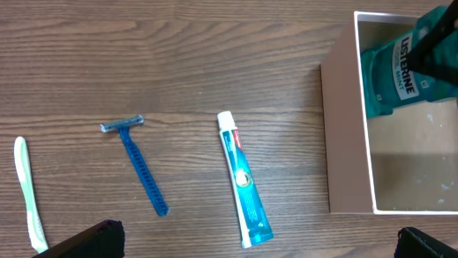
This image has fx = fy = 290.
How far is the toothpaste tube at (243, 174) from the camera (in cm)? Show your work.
Real span ≈ 13.2 cm
Edge pixels: (233, 120), (258, 244)
Apparent span = √((258 - 233)² + (244 - 120)²) = 126 px
Distance from the camera = focal length × real span / apparent span = 290 × 13.2 / 126 = 30.4 cm
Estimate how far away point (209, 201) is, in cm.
30.7
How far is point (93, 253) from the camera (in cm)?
7.9
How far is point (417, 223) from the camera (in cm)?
32.5
